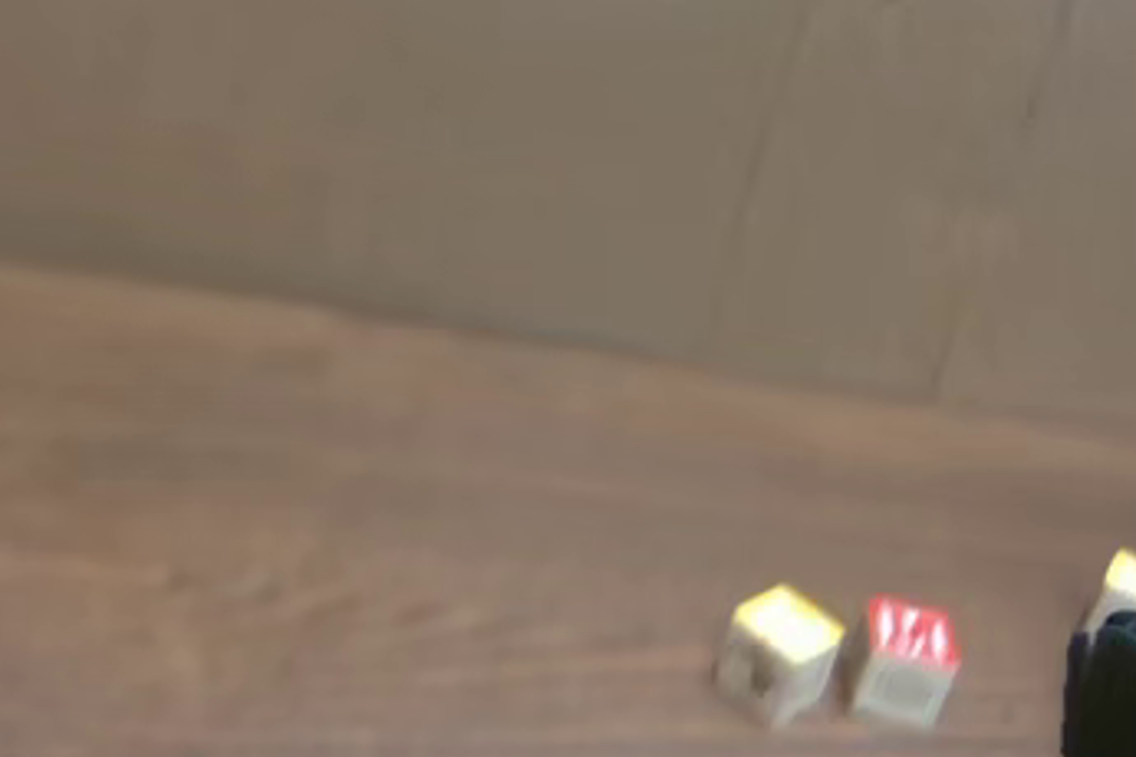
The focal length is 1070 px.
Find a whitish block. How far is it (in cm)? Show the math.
Pixel: (782, 646)
Edge pixels: (745, 705), (813, 603)
Size in pixels = √((813 - 745)² + (705 - 603)²) = 123 px
Real size ≈ 4.4 cm
Distance = focal length × real size / size in pixels = 1070 × 4.4 / 123 = 38.3 cm
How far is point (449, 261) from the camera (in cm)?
64.2
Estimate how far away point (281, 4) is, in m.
0.59
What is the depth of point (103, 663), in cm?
35.4
